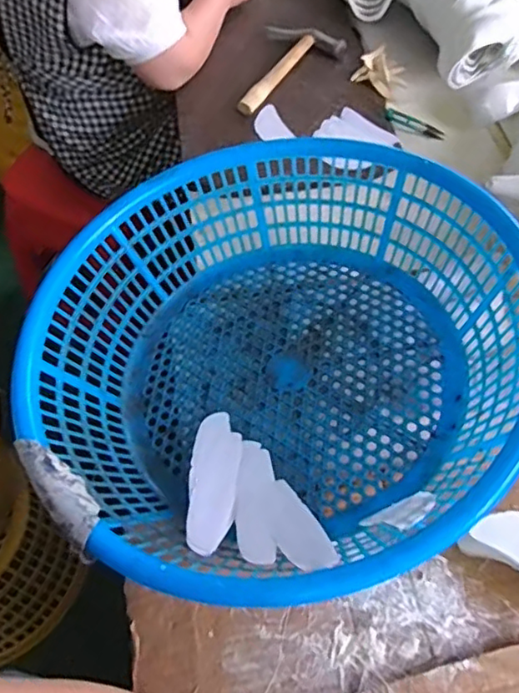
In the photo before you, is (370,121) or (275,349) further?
(370,121)

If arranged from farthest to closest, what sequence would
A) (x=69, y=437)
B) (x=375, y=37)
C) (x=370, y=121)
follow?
(x=375, y=37) → (x=370, y=121) → (x=69, y=437)

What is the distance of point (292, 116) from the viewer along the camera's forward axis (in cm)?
92.2

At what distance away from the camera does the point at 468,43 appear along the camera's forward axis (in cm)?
90.0

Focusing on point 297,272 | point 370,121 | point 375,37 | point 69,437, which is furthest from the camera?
point 375,37

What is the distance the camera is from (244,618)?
1.845 ft

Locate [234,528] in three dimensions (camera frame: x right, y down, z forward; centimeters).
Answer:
(-2.4, 16.9, 55.4)

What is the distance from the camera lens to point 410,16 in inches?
40.77

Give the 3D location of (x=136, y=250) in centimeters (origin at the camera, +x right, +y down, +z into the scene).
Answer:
(-15.3, -11.9, 73.2)

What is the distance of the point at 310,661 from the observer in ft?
1.783

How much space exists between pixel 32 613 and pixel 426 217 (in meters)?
1.042

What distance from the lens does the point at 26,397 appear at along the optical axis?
22.74 inches

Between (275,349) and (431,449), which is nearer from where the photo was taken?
(431,449)

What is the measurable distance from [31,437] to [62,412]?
0.198ft

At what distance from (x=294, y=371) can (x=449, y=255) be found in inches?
8.94

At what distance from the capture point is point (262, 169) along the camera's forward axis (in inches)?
29.31

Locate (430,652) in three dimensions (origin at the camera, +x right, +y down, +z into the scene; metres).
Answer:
(0.157, 0.280, 0.543)

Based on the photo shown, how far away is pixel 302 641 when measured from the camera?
0.552 metres

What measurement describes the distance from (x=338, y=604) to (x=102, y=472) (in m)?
0.265

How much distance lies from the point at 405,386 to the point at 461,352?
0.075 meters

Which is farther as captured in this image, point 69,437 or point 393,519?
point 69,437

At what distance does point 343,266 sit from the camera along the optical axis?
0.761 meters

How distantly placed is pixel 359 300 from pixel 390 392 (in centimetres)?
13.5
